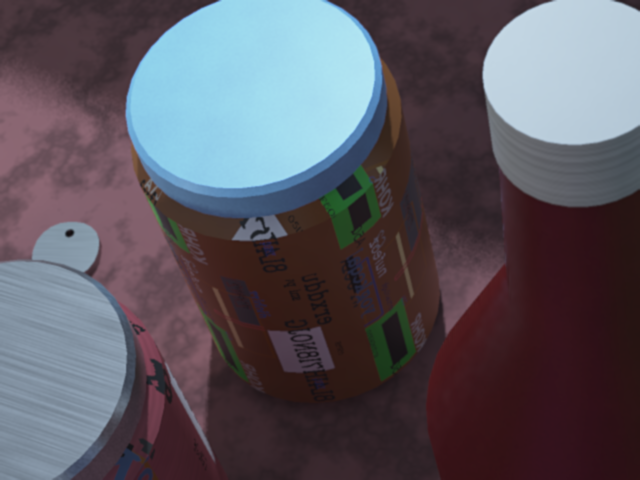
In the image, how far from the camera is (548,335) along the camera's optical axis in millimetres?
287

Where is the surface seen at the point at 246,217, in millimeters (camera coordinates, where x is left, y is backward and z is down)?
(22, -461, -7)

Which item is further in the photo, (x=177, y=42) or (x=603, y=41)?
(x=177, y=42)

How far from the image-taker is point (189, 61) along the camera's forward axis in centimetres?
48.3

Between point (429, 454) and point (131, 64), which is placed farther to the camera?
point (131, 64)

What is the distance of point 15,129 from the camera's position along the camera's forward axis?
0.660 meters

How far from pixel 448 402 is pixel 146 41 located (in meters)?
0.383

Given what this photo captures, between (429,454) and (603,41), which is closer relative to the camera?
(603,41)

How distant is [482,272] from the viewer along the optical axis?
0.579 metres

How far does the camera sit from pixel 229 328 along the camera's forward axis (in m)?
0.524

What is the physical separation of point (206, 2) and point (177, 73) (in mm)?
208

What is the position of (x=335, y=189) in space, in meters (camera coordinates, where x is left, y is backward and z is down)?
(-0.005, -0.464, -0.015)

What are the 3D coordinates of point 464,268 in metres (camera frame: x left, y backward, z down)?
(-0.055, -0.581, 0.011)

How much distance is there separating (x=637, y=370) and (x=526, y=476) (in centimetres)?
3.6

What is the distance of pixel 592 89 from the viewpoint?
0.240 m

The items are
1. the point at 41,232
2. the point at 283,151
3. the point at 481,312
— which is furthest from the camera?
the point at 41,232

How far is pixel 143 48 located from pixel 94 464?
30.1 cm

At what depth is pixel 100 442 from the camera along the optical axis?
1.341 feet

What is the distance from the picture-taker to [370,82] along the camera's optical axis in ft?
1.526

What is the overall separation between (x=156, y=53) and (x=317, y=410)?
15.0cm

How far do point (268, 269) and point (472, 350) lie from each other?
0.563 feet

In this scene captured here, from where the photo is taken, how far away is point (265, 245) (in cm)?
46.8

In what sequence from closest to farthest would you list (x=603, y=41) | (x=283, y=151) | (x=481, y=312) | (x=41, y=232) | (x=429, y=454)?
1. (x=603, y=41)
2. (x=481, y=312)
3. (x=283, y=151)
4. (x=429, y=454)
5. (x=41, y=232)
